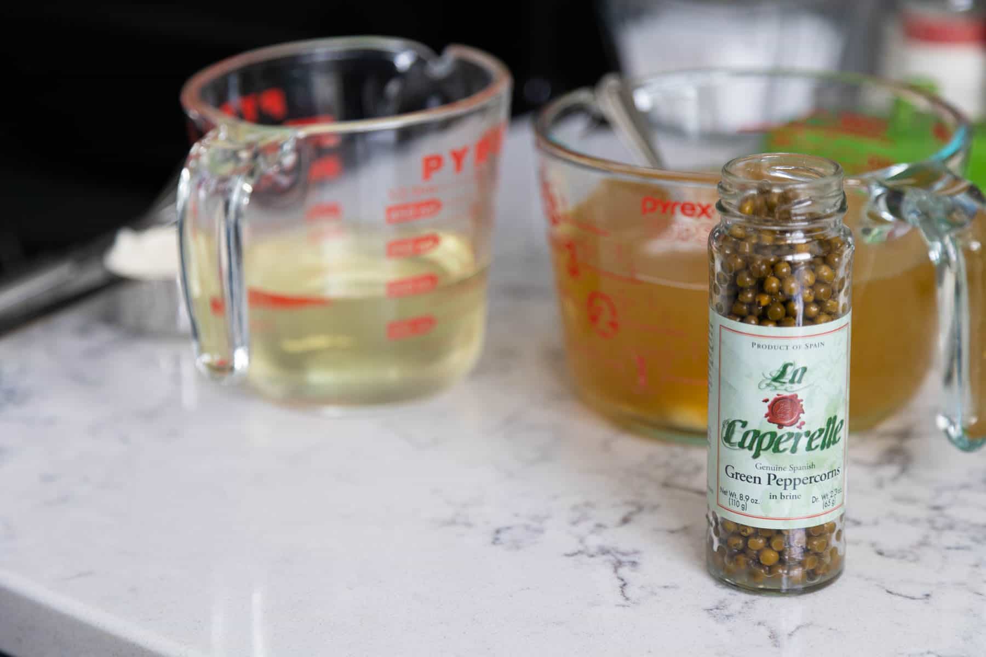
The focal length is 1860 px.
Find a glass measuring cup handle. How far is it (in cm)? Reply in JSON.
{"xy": [218, 245], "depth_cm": 62.7}
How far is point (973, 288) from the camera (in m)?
0.59
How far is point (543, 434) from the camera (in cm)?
67.3
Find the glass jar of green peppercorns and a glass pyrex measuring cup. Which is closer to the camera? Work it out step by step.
Glass jar of green peppercorns: at (778, 374), depth ≈ 54.3 cm
Glass pyrex measuring cup: at (340, 217), depth ≈ 68.3 cm
Compare the depths: 54.3 < 68.3
Answer: glass jar of green peppercorns
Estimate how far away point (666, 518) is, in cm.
61.8
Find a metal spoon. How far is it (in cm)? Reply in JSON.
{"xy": [626, 118], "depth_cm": 70.3}
